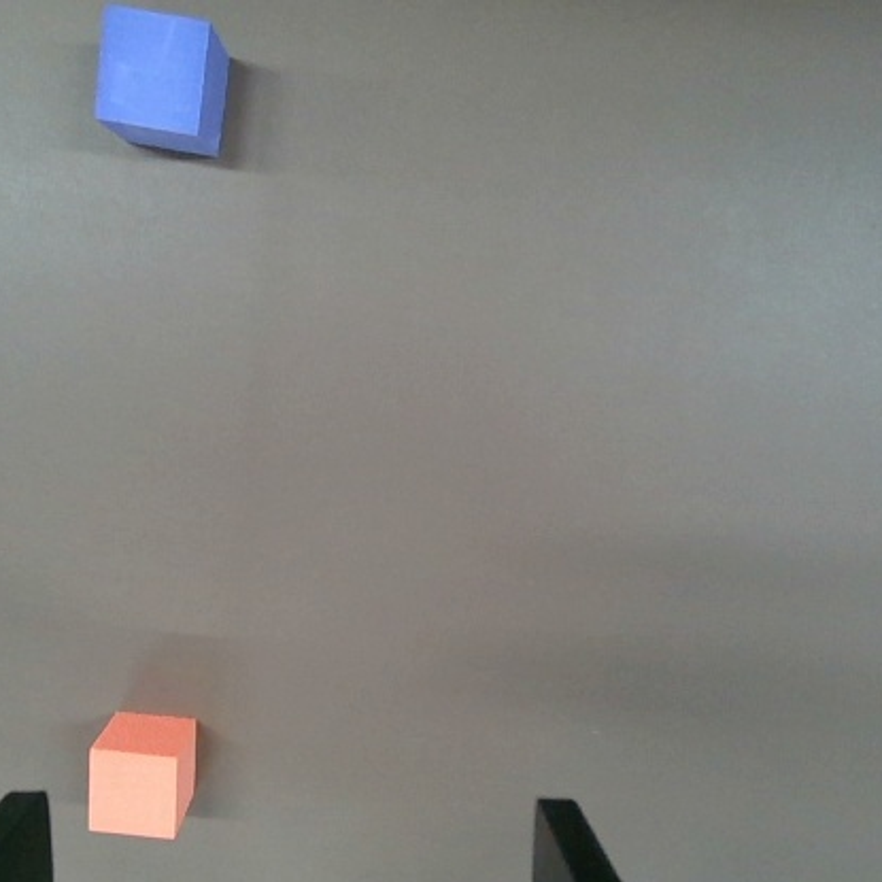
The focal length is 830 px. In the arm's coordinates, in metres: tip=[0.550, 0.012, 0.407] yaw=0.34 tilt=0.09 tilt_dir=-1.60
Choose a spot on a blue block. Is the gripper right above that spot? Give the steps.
Blue block: pixel (162, 62)
Spot straight below the gripper: (351, 481)
Error right in the image ≈ -0.100 m
Error up in the image ≈ 0.246 m
Image right, in the arm's axes = (cos(yaw), sin(yaw)) = (cos(0.34), sin(0.34)) = (0.943, 0.333)
Image up, in the arm's axes = (-sin(yaw), cos(yaw)) = (-0.333, 0.943)
Move = error right * image right + error up * image up = -0.100 * (0.943, 0.333) + 0.246 * (-0.333, 0.943) = (-0.176, 0.199) m
New position = tip + move = (0.550, 0.012) + (-0.176, 0.199) = (0.374, 0.211) m
Length of the move = sqrt((-0.176)^2 + 0.199^2) = 0.266 m
Lined up (within 0.02 m)? 0.266 >= 0.02, so no
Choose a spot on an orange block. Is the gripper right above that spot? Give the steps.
Orange block: pixel (143, 755)
Spot straight below the gripper: (351, 481)
Error right in the image ≈ -0.140 m
Error up in the image ≈ -0.176 m
Image right, in the arm's axes = (cos(yaw), sin(yaw)) = (cos(0.34), sin(0.34)) = (0.943, 0.333)
Image up, in the arm's axes = (-sin(yaw), cos(yaw)) = (-0.333, 0.943)
Move = error right * image right + error up * image up = -0.140 * (0.943, 0.333) + (-0.176) * (-0.333, 0.943) = (-0.073, -0.213) m
New position = tip + move = (0.550, 0.012) + (-0.073, -0.213) = (0.477, -0.201) m
Length of the move = sqrt((-0.073)^2 + (-0.213)^2) = 0.225 m
Lined up (within 0.02 m)? 0.225 >= 0.02, so no
